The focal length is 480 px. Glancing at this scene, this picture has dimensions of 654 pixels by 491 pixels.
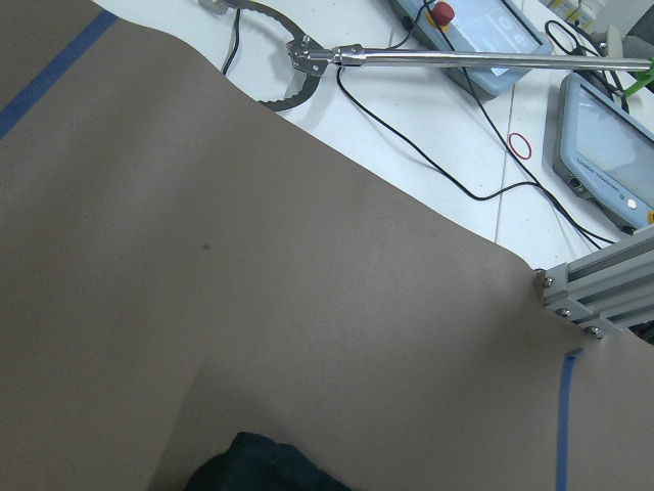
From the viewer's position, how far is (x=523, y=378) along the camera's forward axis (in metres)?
0.34

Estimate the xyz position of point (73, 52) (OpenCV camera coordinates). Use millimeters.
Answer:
(-150, -115, 279)

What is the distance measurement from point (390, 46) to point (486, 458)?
49.6 centimetres

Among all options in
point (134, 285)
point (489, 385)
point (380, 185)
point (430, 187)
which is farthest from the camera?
point (430, 187)

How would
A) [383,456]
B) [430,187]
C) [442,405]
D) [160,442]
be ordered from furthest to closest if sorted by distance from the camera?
1. [430,187]
2. [442,405]
3. [383,456]
4. [160,442]

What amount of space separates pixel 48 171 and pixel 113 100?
60 mm

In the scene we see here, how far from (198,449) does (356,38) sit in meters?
0.51

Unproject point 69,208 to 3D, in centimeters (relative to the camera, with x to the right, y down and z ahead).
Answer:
(-13.2, -2.1, 24.4)

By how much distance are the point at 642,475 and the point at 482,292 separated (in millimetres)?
183

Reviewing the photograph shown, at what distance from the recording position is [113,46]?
293mm

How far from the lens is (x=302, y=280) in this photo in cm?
28.9

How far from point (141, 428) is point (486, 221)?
1.455 feet

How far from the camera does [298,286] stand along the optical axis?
28.6 centimetres

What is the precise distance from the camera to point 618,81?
842mm

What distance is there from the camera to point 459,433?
0.973 feet

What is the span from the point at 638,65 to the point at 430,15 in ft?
1.16

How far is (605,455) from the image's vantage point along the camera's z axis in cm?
34.5

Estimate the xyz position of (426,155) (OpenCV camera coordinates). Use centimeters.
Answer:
(11.3, -10.5, 54.3)

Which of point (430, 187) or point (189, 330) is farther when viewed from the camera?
point (430, 187)

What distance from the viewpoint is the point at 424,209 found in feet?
1.18

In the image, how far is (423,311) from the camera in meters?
0.32

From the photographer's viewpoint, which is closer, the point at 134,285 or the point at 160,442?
the point at 160,442
